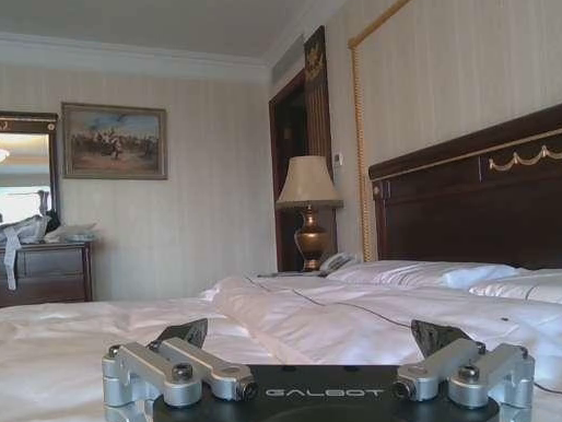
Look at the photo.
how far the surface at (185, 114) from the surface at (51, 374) about 3.37 meters
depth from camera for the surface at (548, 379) about 0.44 meters
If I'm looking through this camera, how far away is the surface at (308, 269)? about 2.70 meters
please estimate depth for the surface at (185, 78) about 3.88 meters
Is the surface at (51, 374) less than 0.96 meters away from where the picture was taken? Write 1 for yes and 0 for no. 1
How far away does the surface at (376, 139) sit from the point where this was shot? about 2.43 meters
